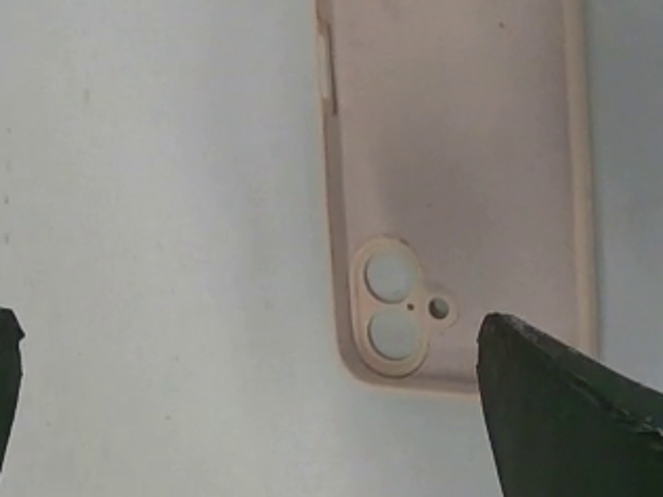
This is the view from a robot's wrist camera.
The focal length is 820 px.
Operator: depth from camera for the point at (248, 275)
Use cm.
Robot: 27.3 centimeters
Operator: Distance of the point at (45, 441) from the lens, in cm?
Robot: 33.4 centimeters
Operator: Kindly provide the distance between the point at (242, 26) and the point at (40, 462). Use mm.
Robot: 201 millimeters
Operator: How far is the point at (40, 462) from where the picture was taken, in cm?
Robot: 33.7 centimeters
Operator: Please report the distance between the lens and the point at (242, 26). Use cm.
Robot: 26.4 centimeters
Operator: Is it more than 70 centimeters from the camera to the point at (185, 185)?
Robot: no
